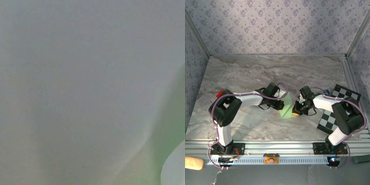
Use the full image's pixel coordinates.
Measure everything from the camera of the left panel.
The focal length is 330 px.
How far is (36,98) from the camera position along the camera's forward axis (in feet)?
0.312

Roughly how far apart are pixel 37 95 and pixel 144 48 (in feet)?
0.116

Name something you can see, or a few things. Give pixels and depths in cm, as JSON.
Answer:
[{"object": "sheet", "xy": [12, 64], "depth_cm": 9.4}]

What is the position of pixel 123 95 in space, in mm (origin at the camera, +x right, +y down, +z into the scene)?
(10, 1, 101)

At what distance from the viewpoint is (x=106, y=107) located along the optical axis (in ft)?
0.327

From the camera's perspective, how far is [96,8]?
101 millimetres

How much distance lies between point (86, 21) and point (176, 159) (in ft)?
0.158

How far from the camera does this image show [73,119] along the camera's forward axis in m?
0.097

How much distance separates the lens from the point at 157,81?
104 mm

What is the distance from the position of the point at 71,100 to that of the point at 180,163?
0.119 ft

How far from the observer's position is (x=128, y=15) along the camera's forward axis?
0.103 metres

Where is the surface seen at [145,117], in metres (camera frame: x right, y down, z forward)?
(0.017, 0.008, 0.103)

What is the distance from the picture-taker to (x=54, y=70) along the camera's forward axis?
97mm

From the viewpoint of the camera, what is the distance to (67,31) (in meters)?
0.098
